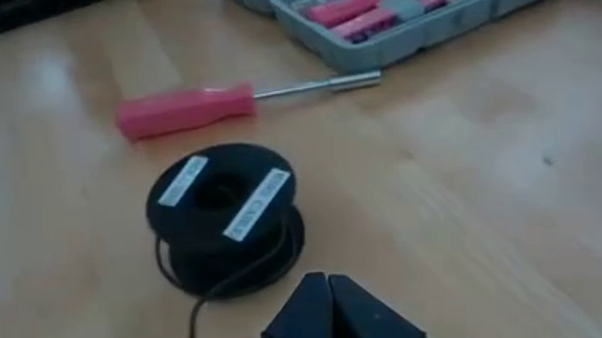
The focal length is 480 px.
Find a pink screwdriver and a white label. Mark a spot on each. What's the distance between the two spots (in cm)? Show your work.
Pink screwdriver: pixel (168, 113), depth ≈ 30.0 cm
White label: pixel (237, 231), depth ≈ 19.4 cm
Difference across the image ≈ 8.8 cm
Depth difference = 30.0 − 19.4 = 10.6 cm
Distance = √(difference across the image² + depth difference²) = √(8.8² + 10.6²) = 13.8 cm
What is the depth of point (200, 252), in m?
0.19
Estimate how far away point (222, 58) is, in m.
0.37
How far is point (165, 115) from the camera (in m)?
0.30
